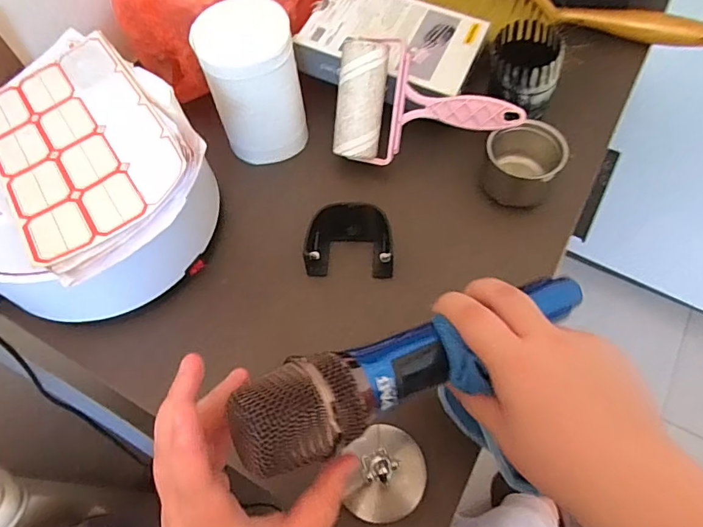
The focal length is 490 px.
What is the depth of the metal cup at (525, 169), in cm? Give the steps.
Edge pixels: (482, 164), (567, 164)
Physical size ≈ 7.6 cm
Apparent size = 567 − 482 = 85 px
Distance from the camera = focal length × physical size / apparent size = 490 × 7.6 / 85 = 43.8 cm
